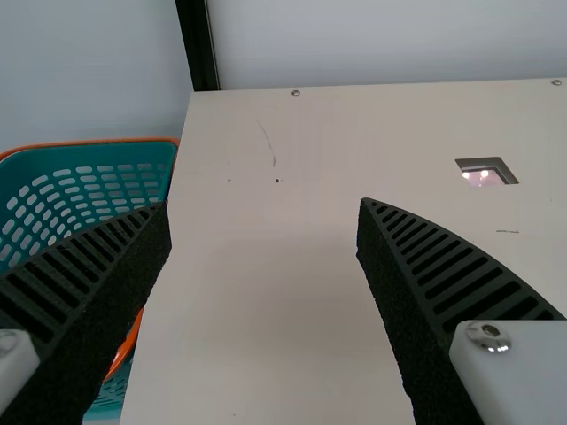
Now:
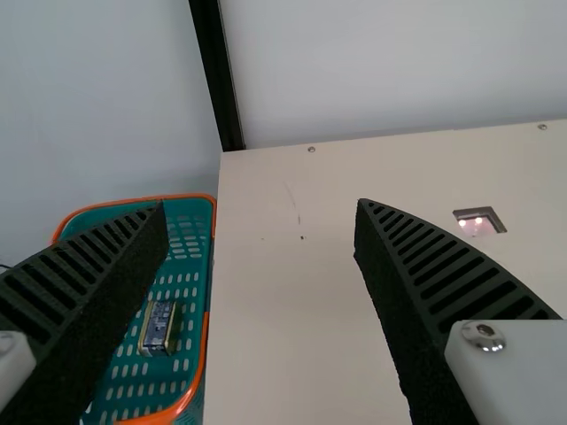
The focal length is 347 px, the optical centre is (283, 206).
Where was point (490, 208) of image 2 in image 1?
[498, 159]
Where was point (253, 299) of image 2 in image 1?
[211, 245]
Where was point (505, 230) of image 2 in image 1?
[516, 182]
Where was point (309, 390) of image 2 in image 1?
[271, 353]
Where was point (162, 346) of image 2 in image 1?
hidden
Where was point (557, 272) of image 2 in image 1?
out of view
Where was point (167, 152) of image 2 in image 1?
[131, 92]
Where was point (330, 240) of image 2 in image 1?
[310, 185]
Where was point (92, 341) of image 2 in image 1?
on the gripper
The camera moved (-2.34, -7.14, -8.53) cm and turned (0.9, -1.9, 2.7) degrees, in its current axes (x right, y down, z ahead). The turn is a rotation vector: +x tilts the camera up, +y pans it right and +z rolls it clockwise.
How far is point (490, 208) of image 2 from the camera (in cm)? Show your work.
Match in image 1: (498, 159)
Lens distortion: small
Without the rotation = (498, 159) rotated by (-0.9, 1.9, -2.7) degrees = (511, 153)
Parallax in y = 153 - 208 = -55 px
Pixels from centre = 153 - 206 = -53 px
Depth = (focal length · move down - pixels from centre · move ahead) / parallax = (347 · (-7.14) - (-53) · (-8.53)) / (-55) = (-2477.58 - 452.09) / (-55) = -2929.67 / (-55) = 53.3 cm
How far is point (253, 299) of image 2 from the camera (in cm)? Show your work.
Match in image 1: (211, 245)
Lens distortion: small
Without the rotation = (211, 245) rotated by (-0.9, 1.9, -2.7) degrees = (225, 253)
Parallax in y = 253 - 299 = -46 px
Pixels from centre = 253 - 206 = 47 px
Depth = (focal length · move down - pixels from centre · move ahead) / parallax = (347 · (-7.14) - 47 · (-8.53)) / (-46) = (-2477.58 - (-400.91)) / (-46) = -2076.67 / (-46) = 45.1 cm
